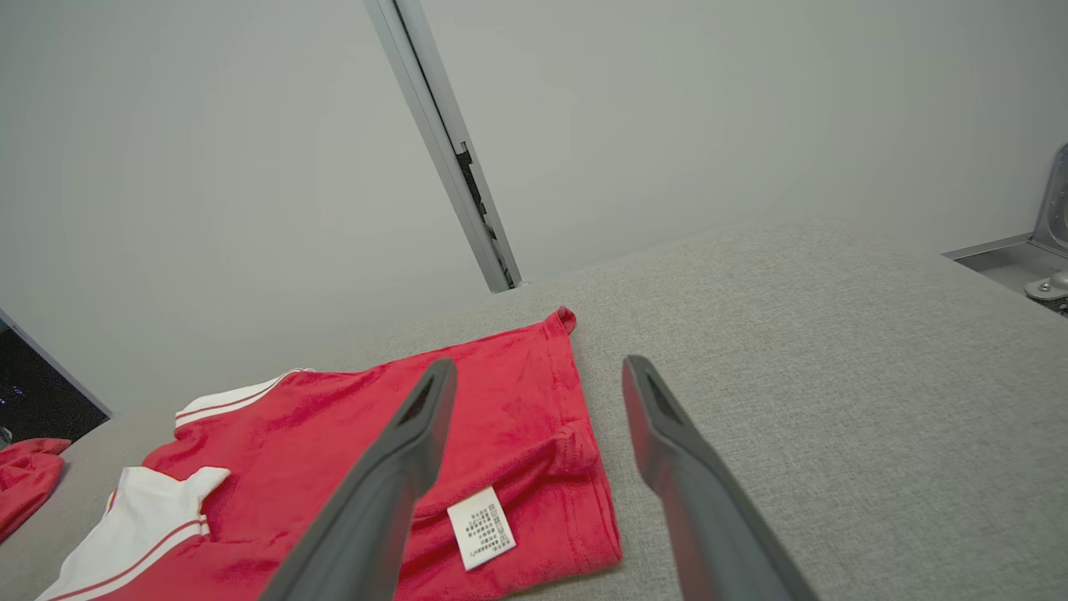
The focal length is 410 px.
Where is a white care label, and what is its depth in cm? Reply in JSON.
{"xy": [480, 528], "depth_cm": 19.4}
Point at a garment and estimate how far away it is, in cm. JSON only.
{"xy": [284, 431], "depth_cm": 33.7}
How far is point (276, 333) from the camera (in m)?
0.823
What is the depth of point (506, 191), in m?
0.695
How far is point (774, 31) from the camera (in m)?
0.564
